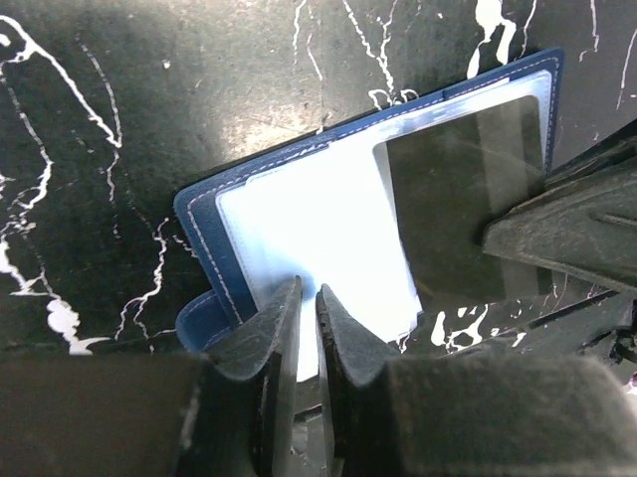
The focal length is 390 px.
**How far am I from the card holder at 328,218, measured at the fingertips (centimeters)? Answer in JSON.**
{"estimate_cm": 2.9}

